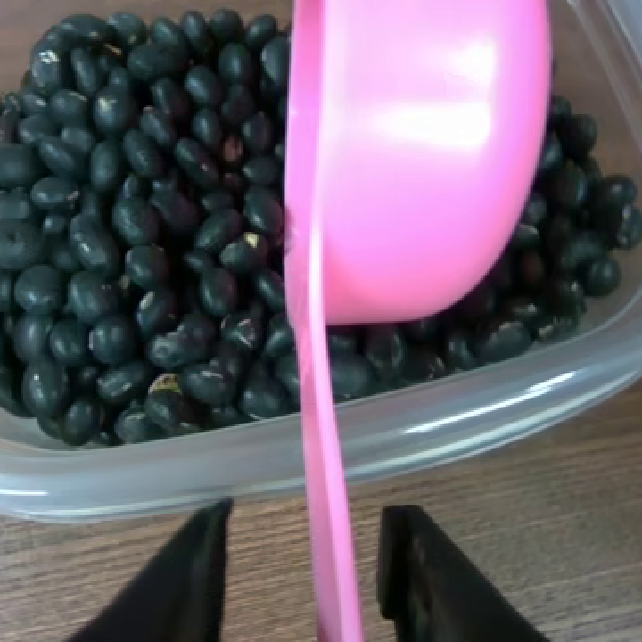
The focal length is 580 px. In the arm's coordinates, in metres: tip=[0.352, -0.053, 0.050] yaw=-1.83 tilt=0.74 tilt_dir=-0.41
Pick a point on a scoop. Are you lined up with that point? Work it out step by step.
Scoop: pixel (419, 72)
Spot straight below the gripper: (282, 518)
Gap right in the picture ≈ 0.008 m
Gap up in the picture ≈ 0.058 m
Picture right, in the arm's axes = (cos(yaw), sin(yaw)) = (cos(-1.83), sin(-1.83)) = (-0.256, -0.967)
Picture up, in the arm's axes = (-sin(yaw), cos(yaw)) = (0.967, -0.256)
Move = gap right × picture right + gap up × picture up = 0.008 × (-0.256, -0.967) + 0.058 × (0.967, -0.256) = (0.054, -0.023) m
New position = tip + move = (0.352, -0.053) + (0.054, -0.023) = (0.406, -0.076) m
Distance to move = √(0.054² + (-0.023)²) = 0.059 m
Lined up (within 0.02 m)? 0.059 ≥ 0.02, so no
